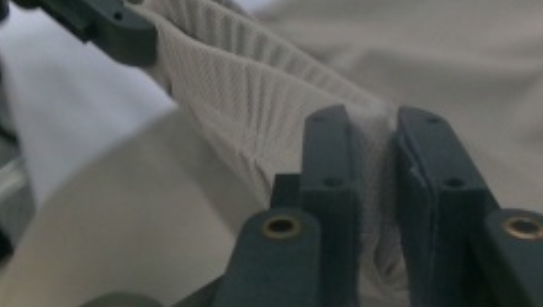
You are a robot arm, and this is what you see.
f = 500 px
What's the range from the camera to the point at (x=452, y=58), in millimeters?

About 204 millimeters.

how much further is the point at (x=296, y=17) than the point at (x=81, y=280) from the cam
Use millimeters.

About 52 millimeters.

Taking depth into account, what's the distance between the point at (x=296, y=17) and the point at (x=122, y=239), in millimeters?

About 137 millimeters.

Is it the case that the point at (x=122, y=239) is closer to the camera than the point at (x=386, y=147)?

Nope.

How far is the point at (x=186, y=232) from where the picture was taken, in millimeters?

About 204 millimeters.

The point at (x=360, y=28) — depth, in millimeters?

About 242 millimeters.

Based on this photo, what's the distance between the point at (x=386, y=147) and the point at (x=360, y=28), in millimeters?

About 159 millimeters.

